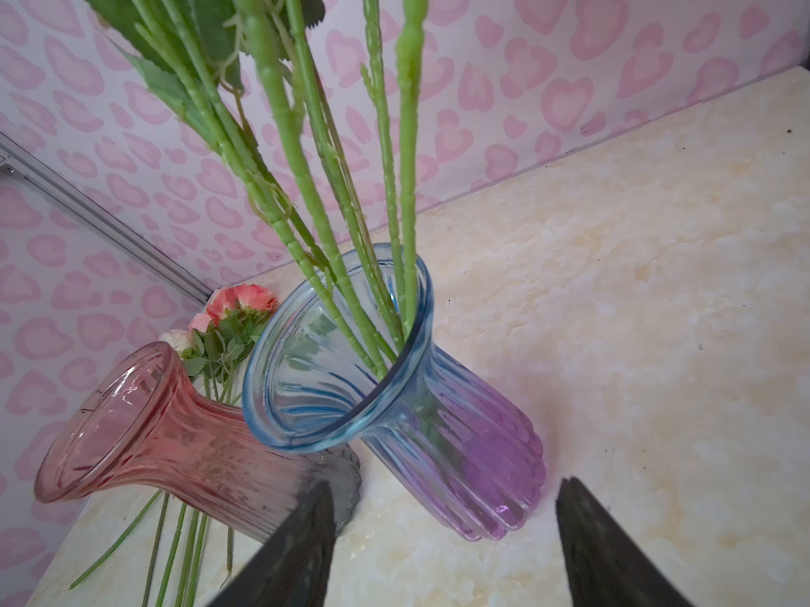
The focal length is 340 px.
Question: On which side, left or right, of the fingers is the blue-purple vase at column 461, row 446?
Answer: right

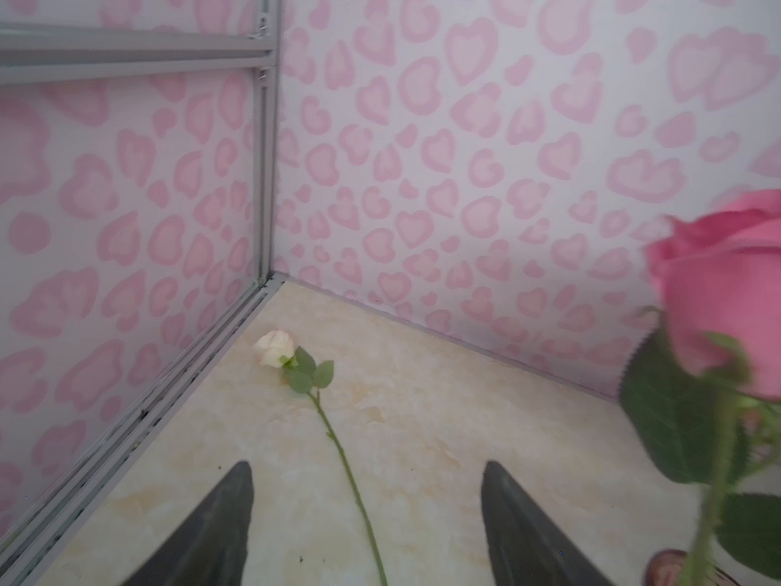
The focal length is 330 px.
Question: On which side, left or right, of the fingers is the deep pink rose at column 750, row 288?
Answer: right

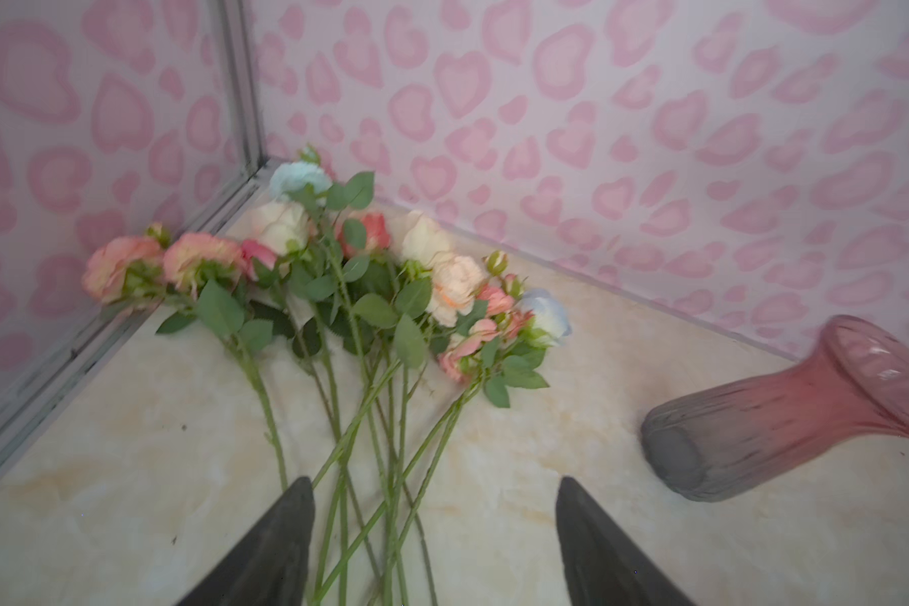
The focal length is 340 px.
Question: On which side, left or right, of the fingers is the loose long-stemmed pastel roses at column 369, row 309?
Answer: left

